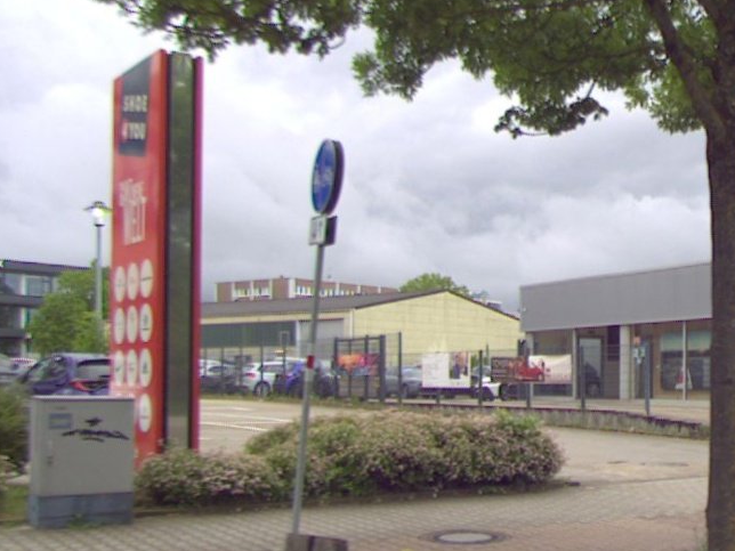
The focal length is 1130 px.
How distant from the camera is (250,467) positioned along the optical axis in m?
11.7

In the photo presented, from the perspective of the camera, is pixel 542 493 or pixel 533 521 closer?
pixel 533 521

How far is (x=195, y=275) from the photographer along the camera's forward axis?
12.1 metres

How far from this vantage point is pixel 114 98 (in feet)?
43.6

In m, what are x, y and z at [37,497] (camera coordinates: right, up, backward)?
(-2.73, -1.85, -10.40)

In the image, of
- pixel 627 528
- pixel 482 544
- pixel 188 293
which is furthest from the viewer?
pixel 188 293

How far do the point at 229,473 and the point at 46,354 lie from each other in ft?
36.4

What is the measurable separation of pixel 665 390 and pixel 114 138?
2330 centimetres

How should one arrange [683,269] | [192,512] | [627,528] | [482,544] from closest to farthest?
[482,544], [627,528], [192,512], [683,269]

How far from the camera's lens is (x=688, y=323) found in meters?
31.9

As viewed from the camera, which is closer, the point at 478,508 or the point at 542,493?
the point at 478,508

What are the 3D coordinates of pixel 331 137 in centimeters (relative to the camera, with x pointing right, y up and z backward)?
(-24, 108, -966)

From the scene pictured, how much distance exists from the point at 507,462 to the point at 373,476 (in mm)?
1559

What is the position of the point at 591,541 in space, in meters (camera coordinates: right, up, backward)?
(1.85, -2.14, -9.21)

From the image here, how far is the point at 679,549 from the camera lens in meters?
8.74

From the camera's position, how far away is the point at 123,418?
12.7 metres

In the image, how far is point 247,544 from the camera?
9378mm

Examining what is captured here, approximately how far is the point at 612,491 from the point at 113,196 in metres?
6.32

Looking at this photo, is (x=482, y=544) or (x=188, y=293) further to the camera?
(x=188, y=293)

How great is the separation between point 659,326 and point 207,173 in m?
24.0

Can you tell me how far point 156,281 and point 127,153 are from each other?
1.61 metres

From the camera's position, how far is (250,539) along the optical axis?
383 inches

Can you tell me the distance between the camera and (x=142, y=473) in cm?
1160
